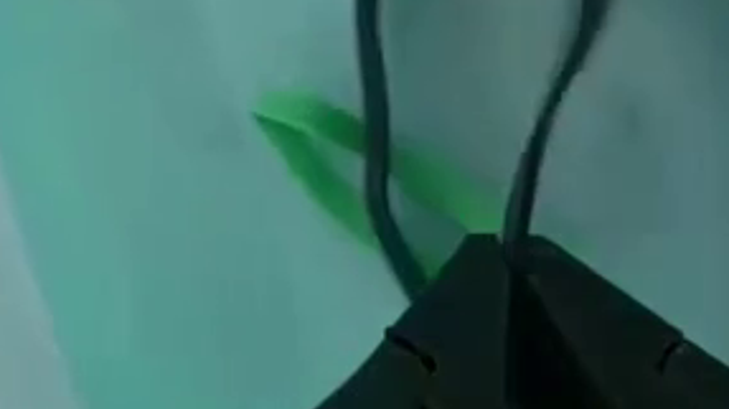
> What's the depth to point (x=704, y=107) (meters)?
0.138 m
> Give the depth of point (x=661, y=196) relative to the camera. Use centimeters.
14.2 cm
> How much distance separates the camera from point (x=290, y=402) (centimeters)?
16.9 cm
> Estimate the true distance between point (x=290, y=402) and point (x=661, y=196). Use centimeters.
8.3 cm
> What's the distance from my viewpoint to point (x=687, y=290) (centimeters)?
14.4 cm
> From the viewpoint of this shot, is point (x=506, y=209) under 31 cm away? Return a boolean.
True
